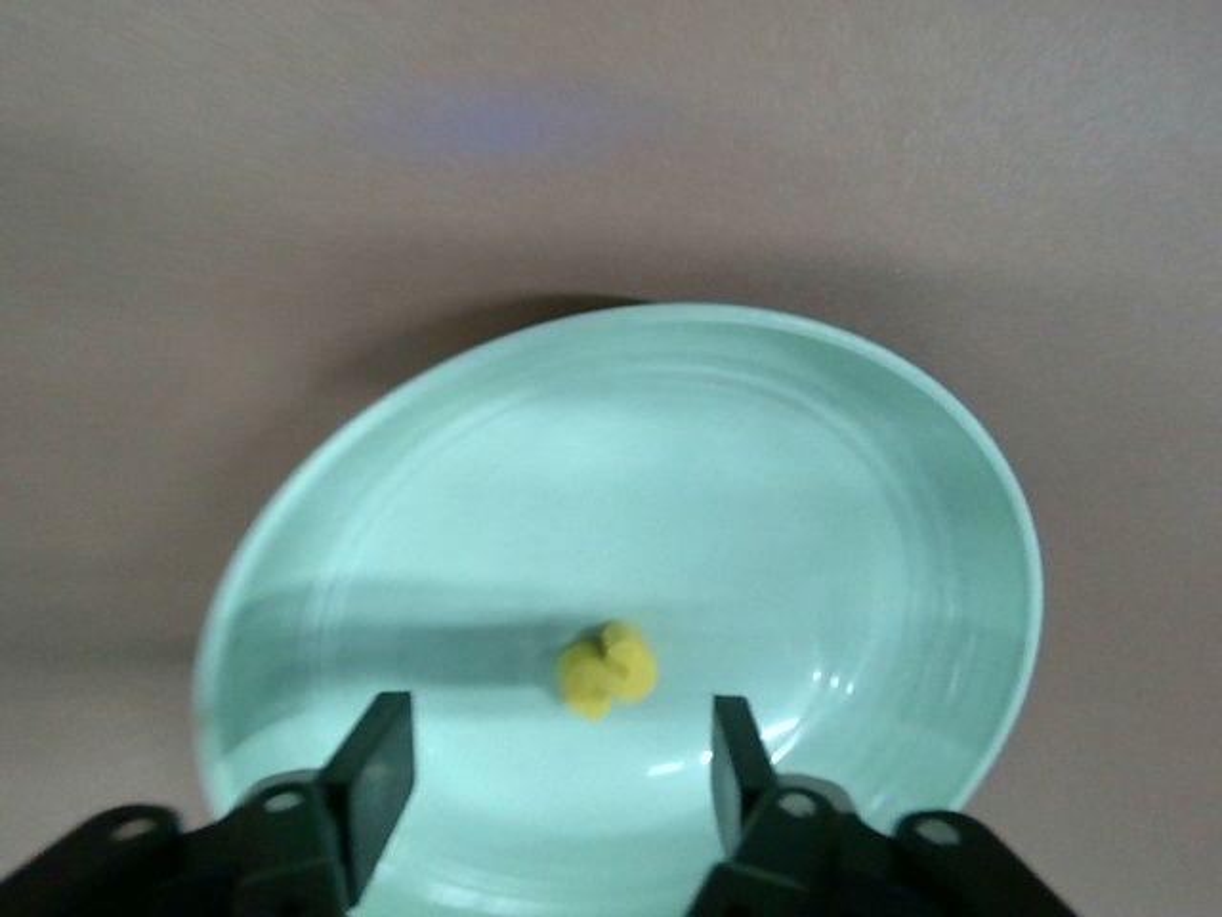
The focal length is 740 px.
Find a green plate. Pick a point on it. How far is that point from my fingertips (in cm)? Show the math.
Where the fingertips would meet: at (567, 730), depth ≈ 16.4 cm
Green plate: at (739, 482), depth ≈ 17.6 cm
Ahead = object depth − fingertip depth = 17.6 − 16.4 = 1.2 cm
Right of the fingertips ≈ 4.0 cm
Down from the fingertips ≈ -5.5 cm
Total distance = √(ahead² + right² + down²) = √(1.2² + 4.0² + (-5.5)²) = 6.9 cm
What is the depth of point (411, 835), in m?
0.197
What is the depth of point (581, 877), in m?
0.215
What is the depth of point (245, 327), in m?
0.150
